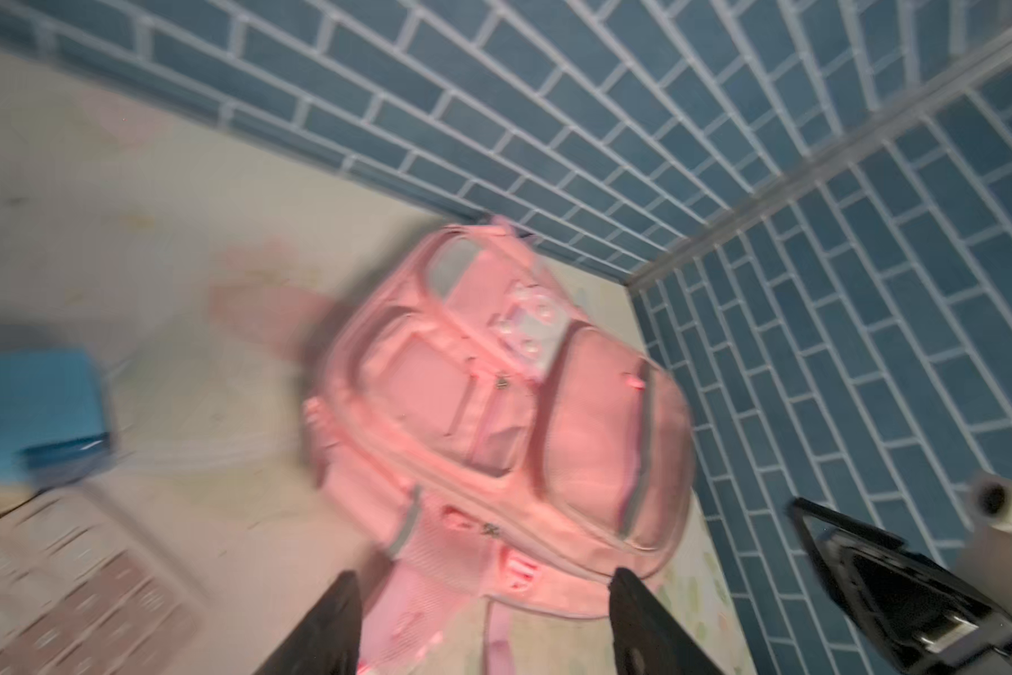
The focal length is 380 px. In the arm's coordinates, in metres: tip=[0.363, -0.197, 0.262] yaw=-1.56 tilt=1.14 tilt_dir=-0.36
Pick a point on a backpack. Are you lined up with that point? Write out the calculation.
Backpack: at (502, 432)
Where the gripper would land if it went straight down: (262, 592)
Error right in the image ~ 0.155 m
Error up in the image ~ 0.121 m
Image right, in the arm's axes = (cos(yaw), sin(yaw)) = (cos(-1.56), sin(-1.56)) = (0.011, -1.000)
Image up, in the arm's axes = (-sin(yaw), cos(yaw)) = (1.000, 0.011)
Move = error right * image right + error up * image up = 0.155 * (0.011, -1.000) + 0.121 * (1.000, 0.011) = (0.123, -0.154) m
Target = tip + move = (0.363, -0.197) + (0.123, -0.154) = (0.486, -0.351) m
Distance to move = sqrt(0.123**2 + (-0.154)**2) = 0.197 m
Lined up (within 0.02 m)? 0.197 >= 0.02, so no
